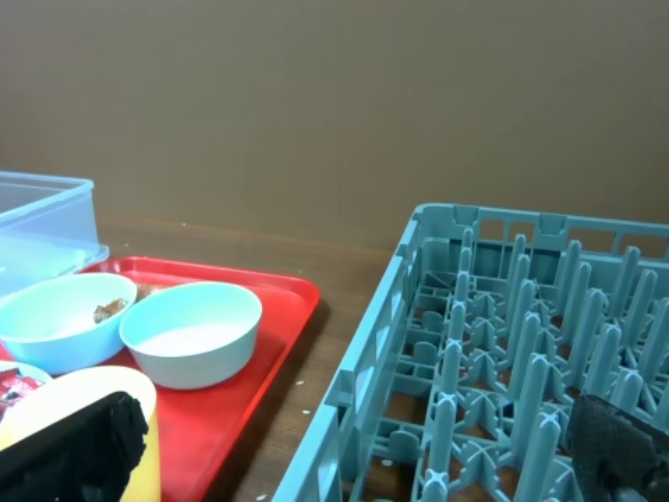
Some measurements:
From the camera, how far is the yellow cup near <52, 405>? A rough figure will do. Around 26cm
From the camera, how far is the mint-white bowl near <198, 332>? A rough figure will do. Around 44cm
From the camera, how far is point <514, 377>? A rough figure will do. Around 34cm
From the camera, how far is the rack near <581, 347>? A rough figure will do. Around 37cm
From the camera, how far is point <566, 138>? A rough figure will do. Around 52cm
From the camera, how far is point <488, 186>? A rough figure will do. Around 57cm
